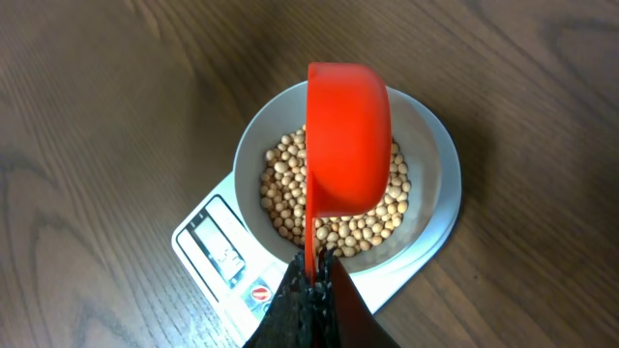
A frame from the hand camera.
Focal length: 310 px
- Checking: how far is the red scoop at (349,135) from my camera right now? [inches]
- About 4 inches.
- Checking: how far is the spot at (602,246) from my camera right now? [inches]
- About 8 inches.
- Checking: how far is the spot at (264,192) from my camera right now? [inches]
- About 8 inches.
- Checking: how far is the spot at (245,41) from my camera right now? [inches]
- About 13 inches.
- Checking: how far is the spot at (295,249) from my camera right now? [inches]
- About 8 inches.
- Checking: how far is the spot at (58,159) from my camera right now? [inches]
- About 13 inches.
